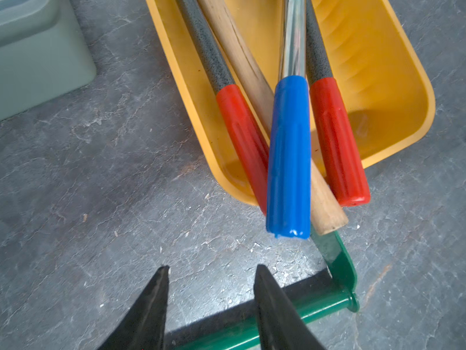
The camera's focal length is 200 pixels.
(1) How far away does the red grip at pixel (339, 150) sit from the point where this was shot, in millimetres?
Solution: Close to 162 millimetres.
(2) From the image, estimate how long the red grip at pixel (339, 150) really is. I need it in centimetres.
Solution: Somewhere around 11.3 centimetres.
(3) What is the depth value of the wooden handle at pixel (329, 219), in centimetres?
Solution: It's 14.6 centimetres away.
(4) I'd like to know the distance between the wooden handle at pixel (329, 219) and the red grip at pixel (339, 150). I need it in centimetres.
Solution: I get 5.6 centimetres.
